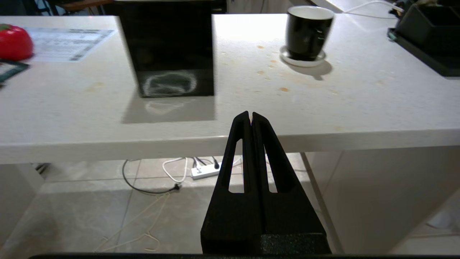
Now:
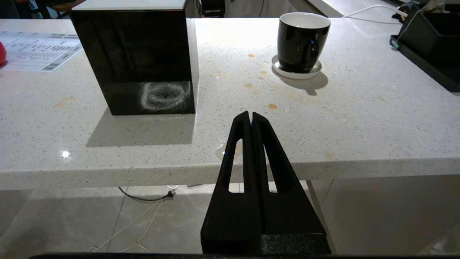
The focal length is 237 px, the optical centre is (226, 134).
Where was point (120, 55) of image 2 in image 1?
[153, 41]
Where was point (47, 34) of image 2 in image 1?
[66, 29]
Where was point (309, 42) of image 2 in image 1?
[315, 32]
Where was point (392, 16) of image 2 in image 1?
[389, 12]
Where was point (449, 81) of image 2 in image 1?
[442, 67]
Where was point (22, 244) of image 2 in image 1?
[35, 236]
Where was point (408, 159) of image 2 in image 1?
[406, 131]
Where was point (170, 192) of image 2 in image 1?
[176, 185]
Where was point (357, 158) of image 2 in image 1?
[362, 130]
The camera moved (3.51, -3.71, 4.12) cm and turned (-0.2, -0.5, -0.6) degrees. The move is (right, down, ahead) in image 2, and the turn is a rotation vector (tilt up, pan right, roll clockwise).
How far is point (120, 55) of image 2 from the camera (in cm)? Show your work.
Same point in image 1: (153, 41)
Lens distortion: small
Corrected for the turn = (153, 41) rotated by (0.2, 0.5, 0.6) degrees = (156, 40)
Disparity in x = 156 − 120 = 36 px
Pixels from centre = 156 − 226 = -70 px
Depth = (focal length × move right − pixels from centre × move ahead) ÷ disparity = (237 × 3.51 − (-70) × 4.12) ÷ 36 = (831.87 − (-288.4)) ÷ 36 = 1120.27 ÷ 36 = 31.1 cm
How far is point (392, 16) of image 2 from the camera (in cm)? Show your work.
Same point in image 1: (389, 12)
Lens distortion: small
Corrected for the turn = (389, 12) rotated by (0.2, 0.5, 0.6) degrees = (394, 12)
Disparity in y = 12 − 16 = -4 px, too small to triangulate
Depth ≈ 79.8 cm
